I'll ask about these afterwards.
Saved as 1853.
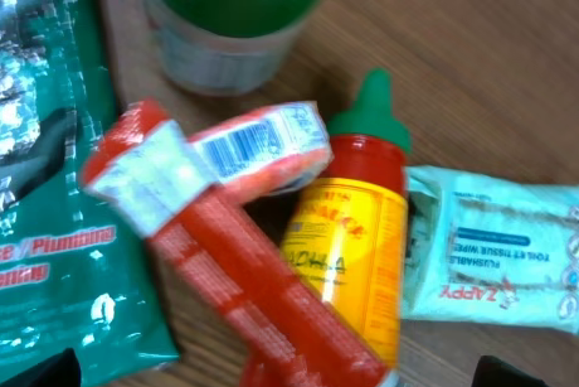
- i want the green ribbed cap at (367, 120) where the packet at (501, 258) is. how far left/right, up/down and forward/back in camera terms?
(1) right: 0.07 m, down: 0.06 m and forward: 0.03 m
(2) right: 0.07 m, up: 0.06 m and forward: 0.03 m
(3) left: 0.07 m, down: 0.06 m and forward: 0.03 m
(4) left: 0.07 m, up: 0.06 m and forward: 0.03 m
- 1
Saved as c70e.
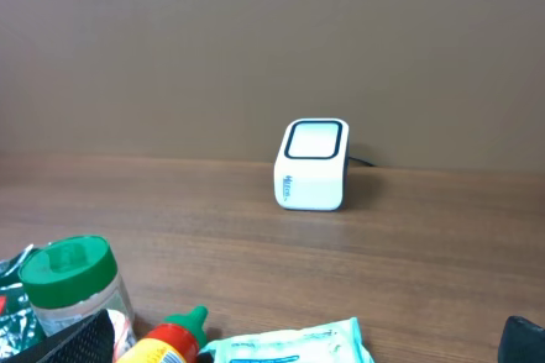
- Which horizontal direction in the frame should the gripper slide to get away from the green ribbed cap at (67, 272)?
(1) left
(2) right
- 2
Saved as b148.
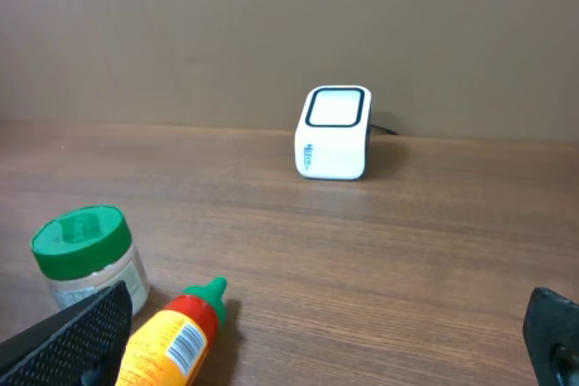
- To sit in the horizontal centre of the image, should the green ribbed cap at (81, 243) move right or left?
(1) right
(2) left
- 1
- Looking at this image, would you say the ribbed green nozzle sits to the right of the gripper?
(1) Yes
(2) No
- 2
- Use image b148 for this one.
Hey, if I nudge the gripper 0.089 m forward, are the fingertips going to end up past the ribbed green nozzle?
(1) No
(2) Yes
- 1
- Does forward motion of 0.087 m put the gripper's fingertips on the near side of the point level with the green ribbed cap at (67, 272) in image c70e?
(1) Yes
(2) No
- 1
